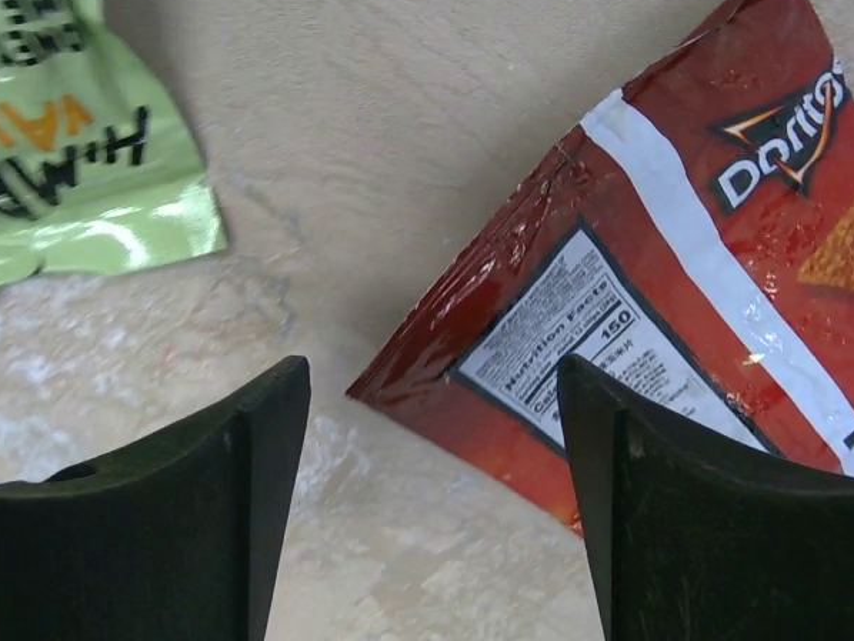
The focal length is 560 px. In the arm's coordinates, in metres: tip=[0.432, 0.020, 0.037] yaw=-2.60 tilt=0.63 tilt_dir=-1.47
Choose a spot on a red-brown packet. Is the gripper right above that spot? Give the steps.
Red-brown packet: at (689, 244)
Going straight down, the gripper lands at: (429, 360)
Offset right in the picture: about 0.086 m
Offset up in the picture: about 0.025 m
Picture right, in the arm's axes = (cos(yaw), sin(yaw)) = (cos(-2.60), sin(-2.60)) = (-0.857, -0.516)
Picture up, in the arm's axes = (-sin(yaw), cos(yaw)) = (0.516, -0.857)
Move = offset right * picture right + offset up * picture up = 0.086 * (-0.857, -0.516) + 0.025 * (0.516, -0.857) = (-0.061, -0.066) m
New position = tip + move = (0.432, 0.020) + (-0.061, -0.066) = (0.371, -0.046) m
Distance to move = sqrt((-0.061)^2 + (-0.066)^2) = 0.090 m
Lined up (within 0.02 m)? 0.090 >= 0.02, so no
